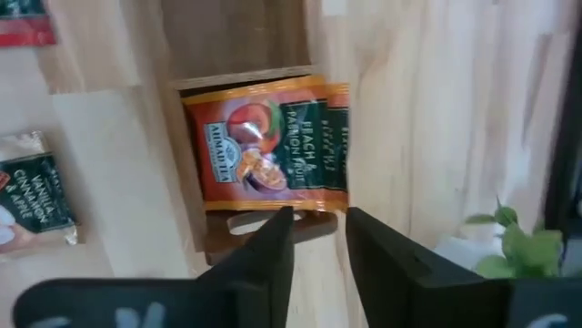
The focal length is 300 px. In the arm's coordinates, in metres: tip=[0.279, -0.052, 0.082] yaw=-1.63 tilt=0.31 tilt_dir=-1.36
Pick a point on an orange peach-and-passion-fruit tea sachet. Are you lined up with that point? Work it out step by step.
Orange peach-and-passion-fruit tea sachet: at (269, 127)
Where the gripper would land: (290, 183)
Gap right in the picture ≈ -0.009 m
Gap up in the picture ≈ 0.027 m
Picture right, in the arm's axes = (cos(yaw), sin(yaw)) = (cos(-1.63), sin(-1.63)) = (-0.059, -0.998)
Picture up, in the arm's axes = (-sin(yaw), cos(yaw)) = (0.998, -0.059)
Move = gap right × picture right + gap up × picture up = -0.009 × (-0.059, -0.998) + 0.027 × (0.998, -0.059) = (0.027, 0.007) m
Goal = tip + move = (0.279, -0.052) + (0.027, 0.007) = (0.306, -0.045) m
Distance to move = √(0.027² + 0.007²) = 0.028 m
Lined up (within 0.02 m)? 0.028 ≥ 0.02, so no
